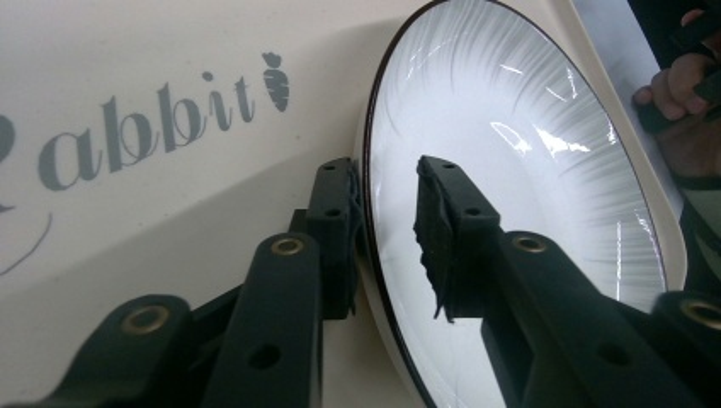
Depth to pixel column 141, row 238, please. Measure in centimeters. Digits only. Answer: 8.8
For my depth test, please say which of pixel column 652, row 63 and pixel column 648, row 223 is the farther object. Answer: pixel column 652, row 63
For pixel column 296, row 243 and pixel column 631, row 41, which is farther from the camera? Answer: pixel column 631, row 41
